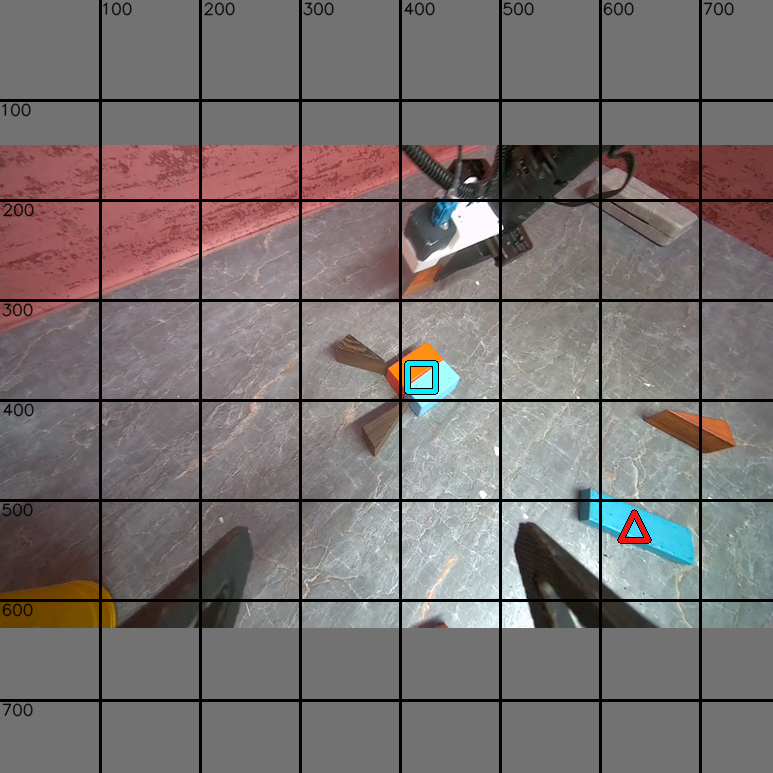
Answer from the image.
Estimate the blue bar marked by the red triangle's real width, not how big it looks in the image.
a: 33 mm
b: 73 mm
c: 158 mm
a

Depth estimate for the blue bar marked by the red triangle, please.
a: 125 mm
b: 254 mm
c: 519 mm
b

